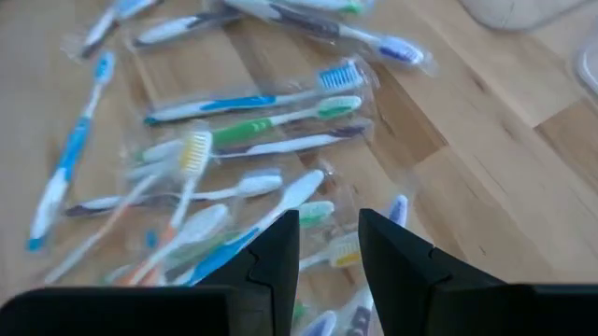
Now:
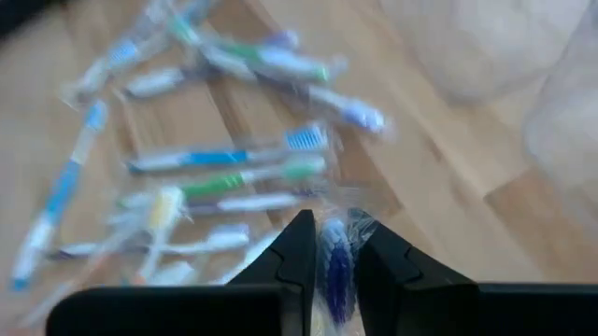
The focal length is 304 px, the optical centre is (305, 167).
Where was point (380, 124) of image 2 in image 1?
[420, 59]
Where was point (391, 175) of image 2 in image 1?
[433, 110]
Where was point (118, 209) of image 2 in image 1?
[137, 161]
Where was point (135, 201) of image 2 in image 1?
[156, 151]
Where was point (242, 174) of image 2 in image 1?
[270, 117]
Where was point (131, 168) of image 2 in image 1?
[146, 119]
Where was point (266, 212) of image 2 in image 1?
[298, 155]
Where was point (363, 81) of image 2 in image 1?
[397, 16]
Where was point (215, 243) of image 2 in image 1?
[248, 188]
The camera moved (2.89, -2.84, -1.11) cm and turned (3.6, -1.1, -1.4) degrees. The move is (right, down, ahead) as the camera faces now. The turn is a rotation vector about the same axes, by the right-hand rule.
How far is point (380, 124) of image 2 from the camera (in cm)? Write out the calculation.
Match in image 1: (420, 59)
Lens distortion: small
With the camera's turn undone = (420, 59) rotated by (-3.6, 1.1, 1.4) degrees = (427, 82)
Shift in x = 427 - 380 = 47 px
Pixels from centre = 427 - 305 = 122 px
Depth = (focal length * move right - pixels from centre * move ahead) / shift = (304 * 2.89 - 122 * (-1.11)) / 47 = (878.56 - (-135.42)) / 47 = 1013.98 / 47 = 21.6 cm
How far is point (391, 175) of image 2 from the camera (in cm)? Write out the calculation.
Match in image 1: (433, 110)
Lens distortion: small
With the camera's turn undone = (433, 110) rotated by (-3.6, 1.1, 1.4) degrees = (440, 132)
Shift in x = 440 - 391 = 49 px
Pixels from centre = 440 - 305 = 135 px
Depth = (focal length * move right - pixels from centre * move ahead) / shift = (304 * 2.89 - 135 * (-1.11)) / 49 = (878.56 - (-149.85)) / 49 = 1028.41 / 49 = 21.0 cm
